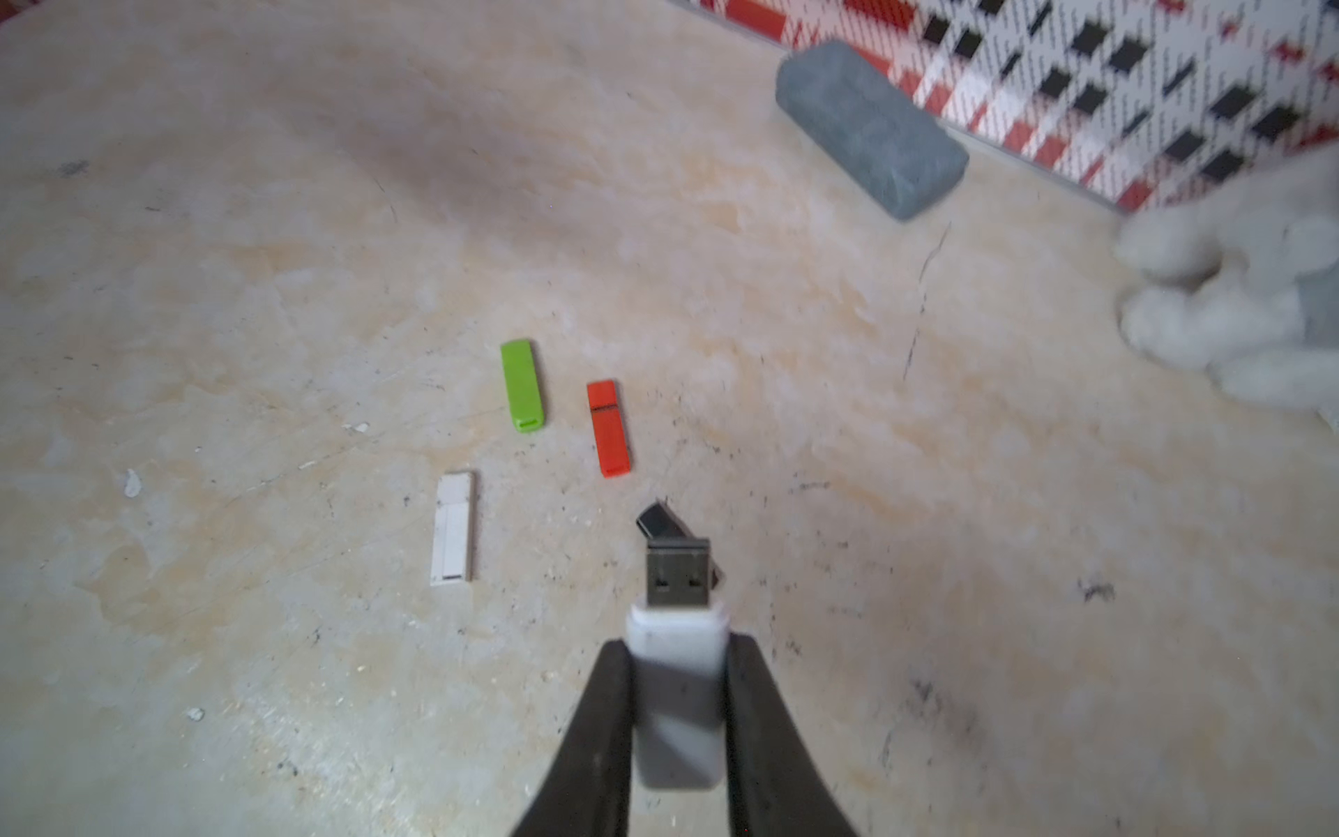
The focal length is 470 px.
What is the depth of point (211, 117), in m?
0.366
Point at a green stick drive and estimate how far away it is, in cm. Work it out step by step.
Pixel: (523, 385)
Opposite edges: (514, 341), (531, 432)
Size in pixels = √((531 - 514)² + (432 - 341)²) = 93 px
Real size ≈ 5.9 cm
Depth = focal length · real size / size in pixels = 470 · 5.9 / 93 = 29.8 cm
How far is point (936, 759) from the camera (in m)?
0.234
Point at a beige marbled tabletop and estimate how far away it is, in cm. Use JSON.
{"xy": [291, 216], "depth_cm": 33.5}
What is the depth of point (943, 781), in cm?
23.0
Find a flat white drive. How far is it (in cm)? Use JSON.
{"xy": [454, 526], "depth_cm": 25.5}
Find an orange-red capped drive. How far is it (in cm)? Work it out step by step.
Pixel: (606, 428)
Opposite edges: (600, 380), (617, 476)
Size in pixels = √((617 - 600)² + (476 - 380)²) = 97 px
Real size ≈ 5.8 cm
Depth = focal length · real size / size in pixels = 470 · 5.8 / 97 = 28.1 cm
